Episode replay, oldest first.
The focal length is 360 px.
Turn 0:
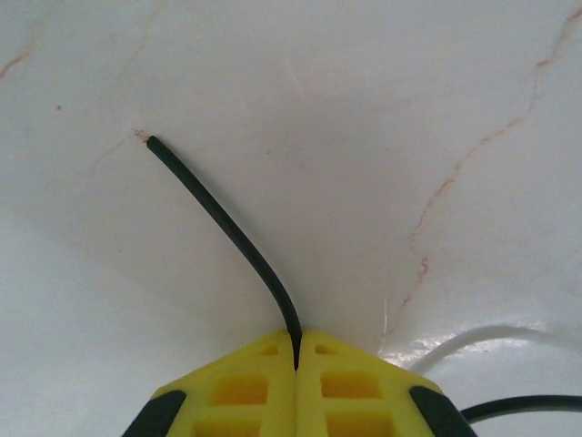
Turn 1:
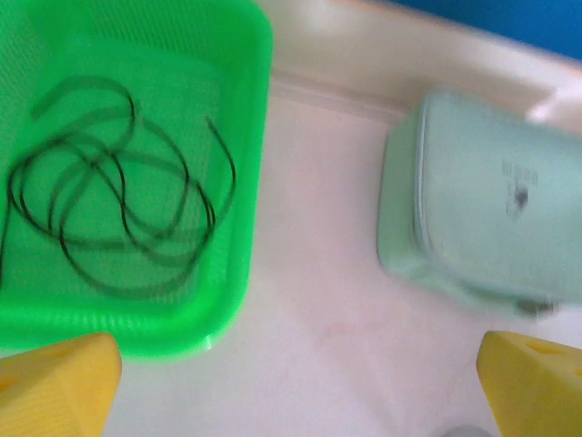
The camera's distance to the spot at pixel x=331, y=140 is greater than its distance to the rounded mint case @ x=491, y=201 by 0.078 metres.
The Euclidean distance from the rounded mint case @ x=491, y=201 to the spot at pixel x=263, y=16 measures 0.318 metres.
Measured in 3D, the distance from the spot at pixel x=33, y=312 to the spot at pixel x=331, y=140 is 0.362 metres.
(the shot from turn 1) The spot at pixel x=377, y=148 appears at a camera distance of 0.482 metres.
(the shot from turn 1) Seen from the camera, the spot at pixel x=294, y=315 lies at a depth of 0.386 metres.
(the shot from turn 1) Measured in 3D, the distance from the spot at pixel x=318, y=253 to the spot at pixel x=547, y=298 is 0.245 metres.
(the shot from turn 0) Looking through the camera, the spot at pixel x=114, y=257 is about 0.092 metres away.
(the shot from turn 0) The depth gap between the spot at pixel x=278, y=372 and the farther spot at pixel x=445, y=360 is 0.021 metres.
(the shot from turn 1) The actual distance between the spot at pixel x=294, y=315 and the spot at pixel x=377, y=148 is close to 0.247 metres.
